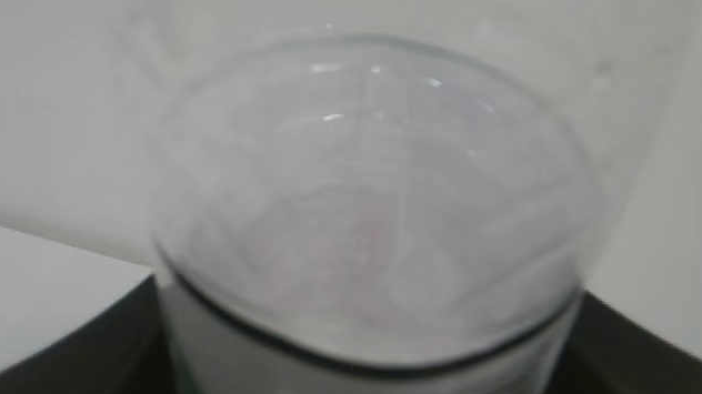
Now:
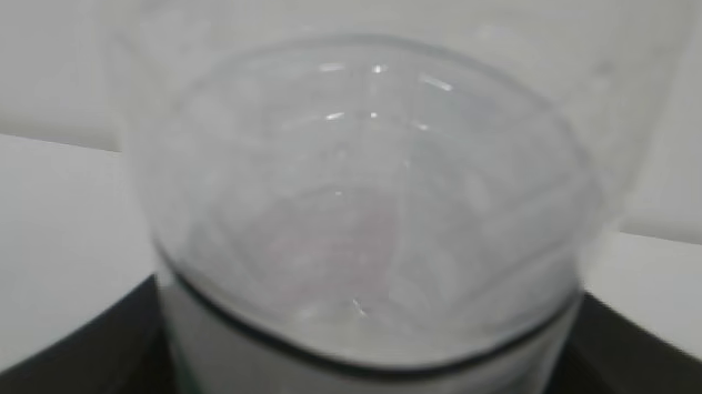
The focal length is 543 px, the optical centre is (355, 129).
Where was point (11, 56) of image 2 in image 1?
[69, 172]
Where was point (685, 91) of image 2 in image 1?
[635, 267]
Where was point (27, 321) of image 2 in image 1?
out of view
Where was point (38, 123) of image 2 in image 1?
[80, 228]
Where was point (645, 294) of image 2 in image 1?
out of view
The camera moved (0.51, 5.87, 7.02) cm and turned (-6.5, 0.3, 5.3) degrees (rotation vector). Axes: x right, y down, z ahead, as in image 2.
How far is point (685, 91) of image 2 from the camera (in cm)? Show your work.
Match in image 1: (635, 267)
Lens distortion: small
Without the rotation = (635, 267) rotated by (6.5, -0.3, -5.3) degrees = (635, 177)
Shift in y = 177 - 91 = 86 px
Pixels from centre = 177 - 129 = 48 px
Depth = (focal length × move down - pixels from centre × move ahead) / shift = (543 × 5.87 - 48 × 7.02) / 86 = (3187.41 - 336.96) / 86 = 2850.45 / 86 = 33.1 cm
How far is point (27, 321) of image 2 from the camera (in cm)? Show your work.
Match in image 1: out of view, so can't triangulate
Depth ≈ 27.3 cm
